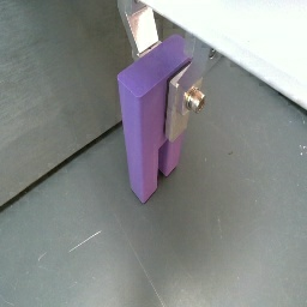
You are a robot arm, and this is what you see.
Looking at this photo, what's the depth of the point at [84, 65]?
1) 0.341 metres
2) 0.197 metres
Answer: 2
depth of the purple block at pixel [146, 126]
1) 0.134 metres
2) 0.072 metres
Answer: 1
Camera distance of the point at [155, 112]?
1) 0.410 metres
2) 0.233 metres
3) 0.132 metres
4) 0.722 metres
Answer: 3
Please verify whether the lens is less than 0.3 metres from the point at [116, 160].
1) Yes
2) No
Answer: 1
